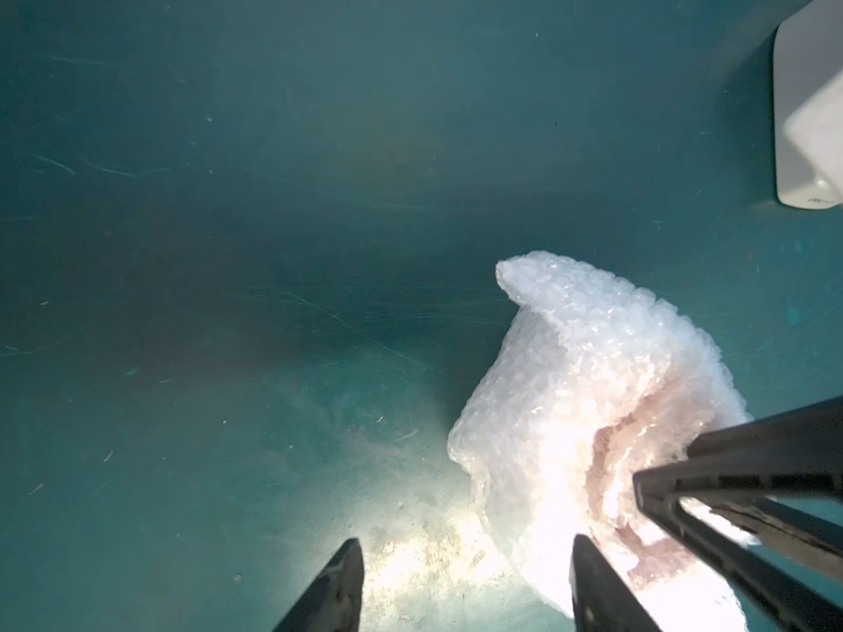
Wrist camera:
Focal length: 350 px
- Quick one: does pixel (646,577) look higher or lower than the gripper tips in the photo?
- lower
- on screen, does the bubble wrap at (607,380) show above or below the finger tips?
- above
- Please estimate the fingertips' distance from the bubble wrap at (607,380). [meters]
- 0.064 metres
